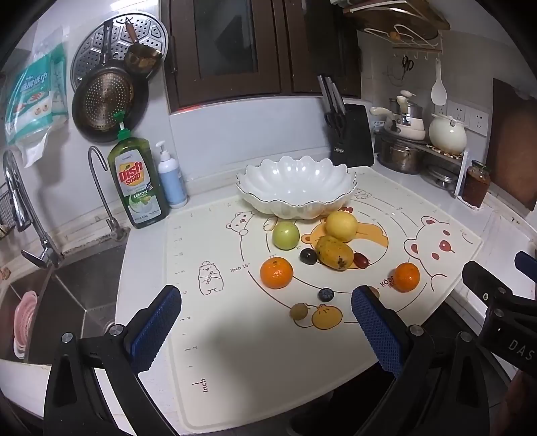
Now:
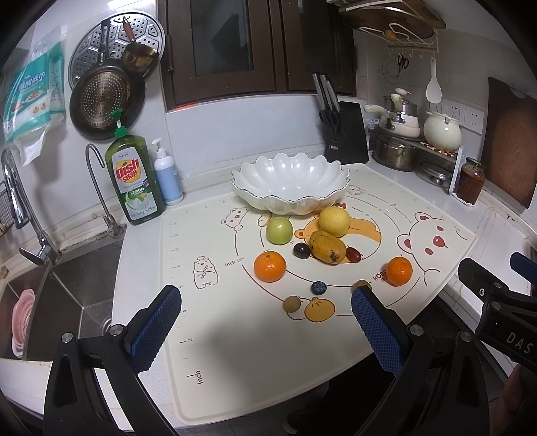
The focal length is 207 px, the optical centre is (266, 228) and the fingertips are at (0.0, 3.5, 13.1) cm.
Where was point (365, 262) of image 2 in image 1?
[373, 268]
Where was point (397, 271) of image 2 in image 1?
[405, 277]
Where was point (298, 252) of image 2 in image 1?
[305, 258]
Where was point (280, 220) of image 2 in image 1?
[287, 225]
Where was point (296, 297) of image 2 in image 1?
[303, 305]
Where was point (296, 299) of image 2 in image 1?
[304, 306]
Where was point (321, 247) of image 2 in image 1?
[328, 253]
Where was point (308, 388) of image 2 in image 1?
[314, 397]
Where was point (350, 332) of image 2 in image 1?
[357, 340]
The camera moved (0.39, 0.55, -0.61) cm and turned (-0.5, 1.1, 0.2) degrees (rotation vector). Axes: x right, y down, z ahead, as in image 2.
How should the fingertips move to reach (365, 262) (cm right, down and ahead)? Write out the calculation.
Match in image 1: (373, 268)
Lens distortion: too large to triangulate
Depth ≈ 31.5 cm
Right of the camera ≈ 16.8 cm
Down from the camera ≈ 5.8 cm
From the fingertips = (right, down, depth) - fingertips = (16.8, 5.8, 31.5) - (0.0, 3.5, 13.1) = (16.8, 2.3, 18.4) cm
Is that point where the fingertips would close? no
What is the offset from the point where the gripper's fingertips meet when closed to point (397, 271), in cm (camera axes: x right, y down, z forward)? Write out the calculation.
Match in image 1: (405, 277)
Lens distortion: too large to triangulate
Depth ≈ 25.5 cm
Right of the camera ≈ 19.3 cm
Down from the camera ≈ 6.3 cm
From the fingertips = (right, down, depth) - fingertips = (19.3, 6.3, 25.5) - (0.0, 3.5, 13.1) = (19.3, 2.8, 12.4) cm
Is that point where the fingertips would close? no
